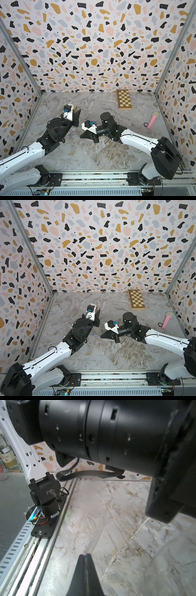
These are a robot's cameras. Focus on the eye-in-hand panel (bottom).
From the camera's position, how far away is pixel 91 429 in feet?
0.251

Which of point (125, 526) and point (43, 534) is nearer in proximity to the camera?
point (43, 534)

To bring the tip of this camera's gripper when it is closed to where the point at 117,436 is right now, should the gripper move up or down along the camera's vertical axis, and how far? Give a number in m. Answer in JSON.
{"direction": "up", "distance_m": 0.087}

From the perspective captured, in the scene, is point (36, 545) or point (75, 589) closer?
point (75, 589)

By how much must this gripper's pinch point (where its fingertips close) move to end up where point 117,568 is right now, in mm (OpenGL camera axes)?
(59, -116, -190)

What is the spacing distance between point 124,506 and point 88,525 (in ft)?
0.521

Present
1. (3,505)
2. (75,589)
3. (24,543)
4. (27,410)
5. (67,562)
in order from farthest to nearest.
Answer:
(3,505) > (24,543) > (67,562) > (27,410) > (75,589)

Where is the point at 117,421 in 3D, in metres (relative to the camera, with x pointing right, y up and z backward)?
(0.012, 0.044, -0.069)

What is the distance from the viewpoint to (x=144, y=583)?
267 millimetres

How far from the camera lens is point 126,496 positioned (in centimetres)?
48.5

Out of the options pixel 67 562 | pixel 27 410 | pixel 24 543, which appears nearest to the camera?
pixel 27 410

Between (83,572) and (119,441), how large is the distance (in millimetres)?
84

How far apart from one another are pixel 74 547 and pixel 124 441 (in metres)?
0.311

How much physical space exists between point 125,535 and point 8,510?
458mm

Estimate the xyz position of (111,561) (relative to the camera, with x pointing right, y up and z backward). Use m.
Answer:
(0.034, -0.157, -0.296)

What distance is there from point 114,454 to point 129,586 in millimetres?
287

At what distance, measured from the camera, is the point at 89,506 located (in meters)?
0.438

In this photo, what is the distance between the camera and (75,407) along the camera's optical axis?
7.5 centimetres

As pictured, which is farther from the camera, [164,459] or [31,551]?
[31,551]

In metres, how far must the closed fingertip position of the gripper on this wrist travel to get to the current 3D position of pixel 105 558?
0.231

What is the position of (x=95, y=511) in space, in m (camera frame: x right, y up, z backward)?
(-0.011, -0.049, -0.420)

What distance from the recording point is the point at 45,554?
30.0cm

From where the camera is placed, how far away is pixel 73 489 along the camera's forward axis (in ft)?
1.696

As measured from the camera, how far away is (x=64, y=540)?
0.333m

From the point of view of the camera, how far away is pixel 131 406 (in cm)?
6.5

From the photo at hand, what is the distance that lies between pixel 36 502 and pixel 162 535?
0.395 m

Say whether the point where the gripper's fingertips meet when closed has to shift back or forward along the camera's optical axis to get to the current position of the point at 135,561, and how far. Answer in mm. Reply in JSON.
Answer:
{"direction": "forward", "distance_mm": 204}
